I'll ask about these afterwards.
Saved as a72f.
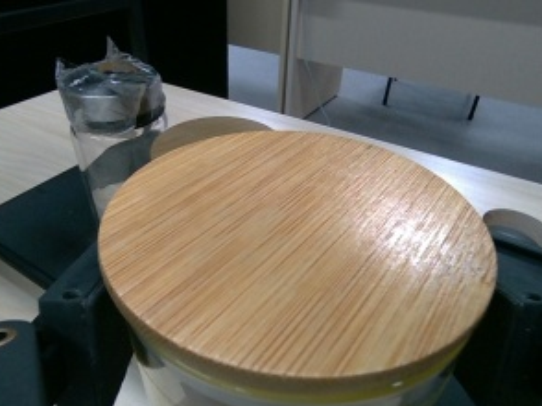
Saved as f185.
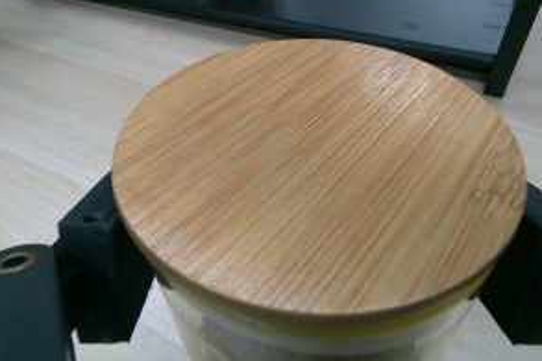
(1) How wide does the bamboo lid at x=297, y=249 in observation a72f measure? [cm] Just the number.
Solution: 5.4
